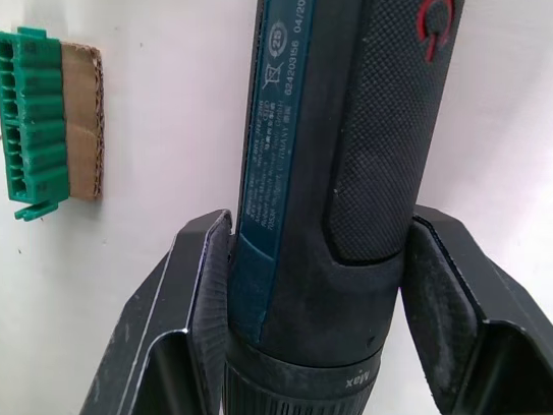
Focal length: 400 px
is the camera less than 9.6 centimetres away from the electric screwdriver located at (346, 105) yes
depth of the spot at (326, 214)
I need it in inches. I'd say 2.9 inches.
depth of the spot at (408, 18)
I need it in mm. Approximately 61 millimetres.
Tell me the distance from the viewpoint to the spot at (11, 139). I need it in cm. 10.2 centimetres from the camera.
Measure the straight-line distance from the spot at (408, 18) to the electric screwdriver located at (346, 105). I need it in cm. Just about 1.6 centimetres.
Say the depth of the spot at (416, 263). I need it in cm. 8.3 centimetres, roughly.
